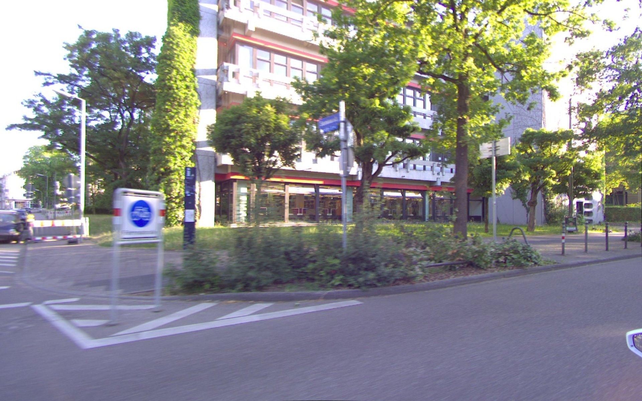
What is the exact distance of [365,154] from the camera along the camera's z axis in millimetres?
13429

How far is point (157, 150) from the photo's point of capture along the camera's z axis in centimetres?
1823

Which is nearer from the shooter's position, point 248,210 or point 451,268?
point 248,210

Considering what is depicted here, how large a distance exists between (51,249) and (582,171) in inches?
1238

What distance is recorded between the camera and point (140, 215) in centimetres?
470

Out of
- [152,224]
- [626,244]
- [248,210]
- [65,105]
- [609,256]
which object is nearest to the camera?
[152,224]

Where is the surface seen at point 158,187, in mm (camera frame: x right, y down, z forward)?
(-8865, -778, 17709)

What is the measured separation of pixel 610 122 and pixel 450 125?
607 inches

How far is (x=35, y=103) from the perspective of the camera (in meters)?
26.2

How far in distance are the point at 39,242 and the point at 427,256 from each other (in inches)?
622

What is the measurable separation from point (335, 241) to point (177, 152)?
47.8ft

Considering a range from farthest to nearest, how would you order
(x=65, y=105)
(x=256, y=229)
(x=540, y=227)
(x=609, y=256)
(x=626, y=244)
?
(x=65, y=105)
(x=540, y=227)
(x=626, y=244)
(x=609, y=256)
(x=256, y=229)

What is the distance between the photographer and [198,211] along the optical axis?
19679 millimetres

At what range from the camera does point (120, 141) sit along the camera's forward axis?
3219 centimetres

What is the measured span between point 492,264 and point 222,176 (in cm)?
1758

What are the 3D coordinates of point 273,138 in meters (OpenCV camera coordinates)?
(-1.79, -2.18, 11.63)

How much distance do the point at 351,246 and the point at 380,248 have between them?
0.65 meters

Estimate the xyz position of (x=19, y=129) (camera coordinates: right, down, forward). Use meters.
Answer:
(-23.14, -5.39, 25.07)

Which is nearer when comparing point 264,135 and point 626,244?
point 264,135

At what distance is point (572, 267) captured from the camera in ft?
27.4

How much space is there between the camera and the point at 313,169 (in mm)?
23328

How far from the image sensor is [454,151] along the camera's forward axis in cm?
913

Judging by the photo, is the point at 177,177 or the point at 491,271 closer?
the point at 491,271
